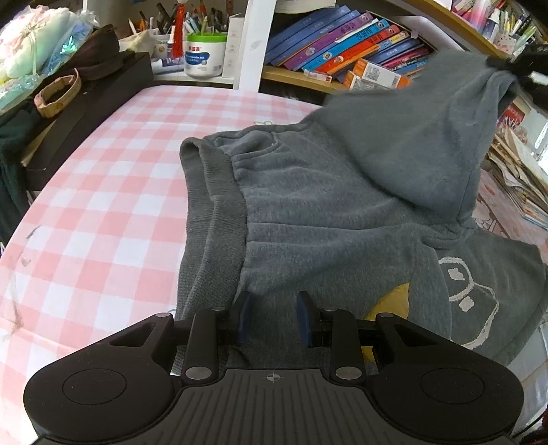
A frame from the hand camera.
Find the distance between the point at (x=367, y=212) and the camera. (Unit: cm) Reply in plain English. I'd estimate 21.6 centimetres.
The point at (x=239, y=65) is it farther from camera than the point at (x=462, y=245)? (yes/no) Yes.
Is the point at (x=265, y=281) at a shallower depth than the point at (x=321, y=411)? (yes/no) No.
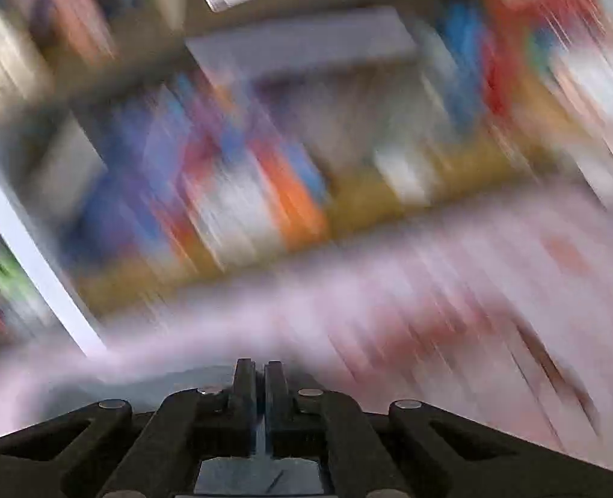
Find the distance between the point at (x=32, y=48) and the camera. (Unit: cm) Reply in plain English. I'd estimate 43.3 centimetres.
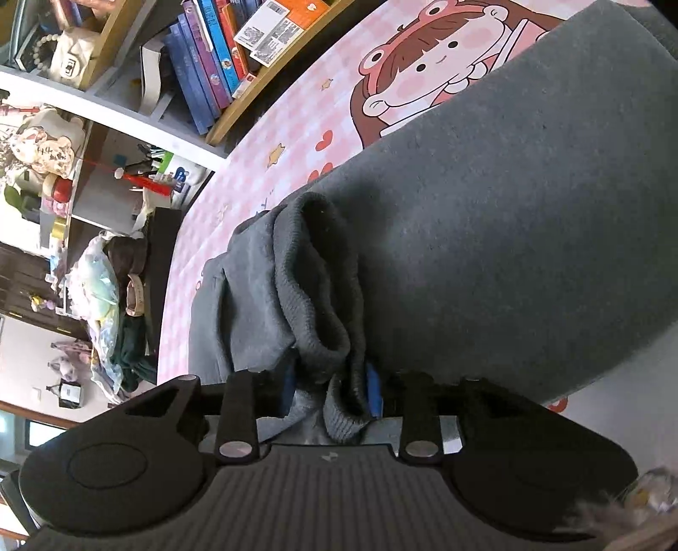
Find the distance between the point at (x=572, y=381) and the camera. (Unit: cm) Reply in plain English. I'd estimate 8.8 centimetres.
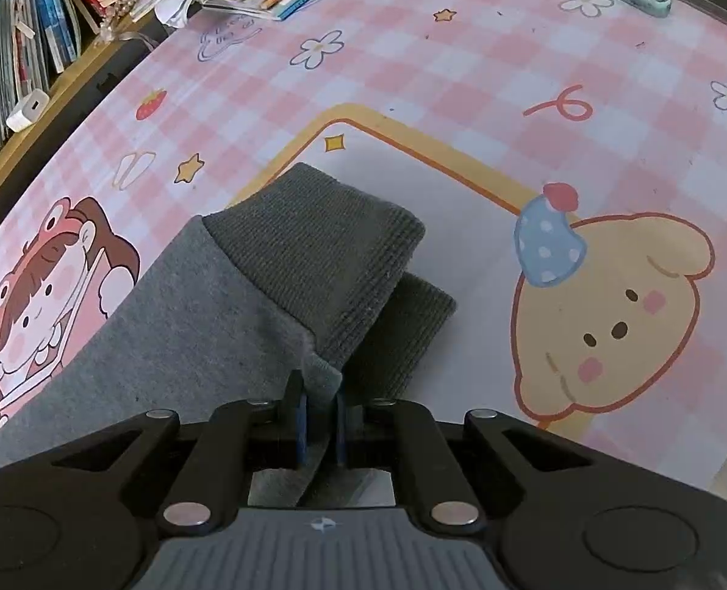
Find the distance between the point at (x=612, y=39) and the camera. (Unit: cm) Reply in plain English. I'd estimate 20.5 centimetres.
